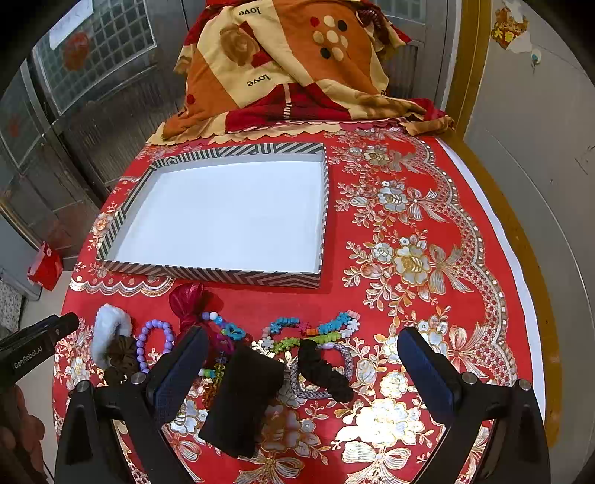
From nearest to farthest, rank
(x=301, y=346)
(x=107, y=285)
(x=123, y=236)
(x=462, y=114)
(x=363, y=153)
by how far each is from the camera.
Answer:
(x=301, y=346) → (x=107, y=285) → (x=123, y=236) → (x=363, y=153) → (x=462, y=114)

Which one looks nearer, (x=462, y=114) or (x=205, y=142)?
(x=205, y=142)

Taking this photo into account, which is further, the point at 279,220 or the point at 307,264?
the point at 279,220

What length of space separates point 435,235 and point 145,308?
0.39 m

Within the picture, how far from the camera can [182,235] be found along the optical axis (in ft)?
0.95

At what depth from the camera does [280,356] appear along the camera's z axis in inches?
8.31

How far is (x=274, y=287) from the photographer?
0.808 feet

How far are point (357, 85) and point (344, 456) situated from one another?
0.67 m

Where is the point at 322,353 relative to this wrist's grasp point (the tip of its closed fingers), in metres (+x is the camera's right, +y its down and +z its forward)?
(0.020, 0.049, 0.080)

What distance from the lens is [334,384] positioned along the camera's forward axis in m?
0.15

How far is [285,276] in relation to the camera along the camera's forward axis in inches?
8.65

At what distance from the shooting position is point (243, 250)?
0.888 feet

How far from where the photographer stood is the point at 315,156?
1.122ft

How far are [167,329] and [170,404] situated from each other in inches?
7.16

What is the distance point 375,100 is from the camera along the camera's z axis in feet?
1.30

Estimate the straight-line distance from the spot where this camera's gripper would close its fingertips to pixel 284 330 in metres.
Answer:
0.10

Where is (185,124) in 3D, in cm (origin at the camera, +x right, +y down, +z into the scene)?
(-29.3, -35.6, 45.1)

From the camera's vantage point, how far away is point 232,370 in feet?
0.57

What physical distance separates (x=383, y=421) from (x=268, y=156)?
396mm

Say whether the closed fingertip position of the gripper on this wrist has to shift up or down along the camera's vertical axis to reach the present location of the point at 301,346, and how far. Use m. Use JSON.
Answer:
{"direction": "down", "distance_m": 0.032}

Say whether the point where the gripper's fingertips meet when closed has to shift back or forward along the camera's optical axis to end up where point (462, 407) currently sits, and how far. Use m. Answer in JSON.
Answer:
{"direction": "back", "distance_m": 0.079}

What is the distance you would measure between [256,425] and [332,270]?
0.18m

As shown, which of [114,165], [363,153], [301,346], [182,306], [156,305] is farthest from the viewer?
[114,165]

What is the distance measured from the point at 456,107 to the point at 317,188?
722 millimetres

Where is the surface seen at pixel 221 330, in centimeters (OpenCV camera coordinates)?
(-7.9, 6.7, 21.4)

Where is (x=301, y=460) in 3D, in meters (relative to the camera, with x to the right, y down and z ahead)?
(0.001, 0.182, 0.155)

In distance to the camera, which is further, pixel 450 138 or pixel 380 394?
pixel 450 138
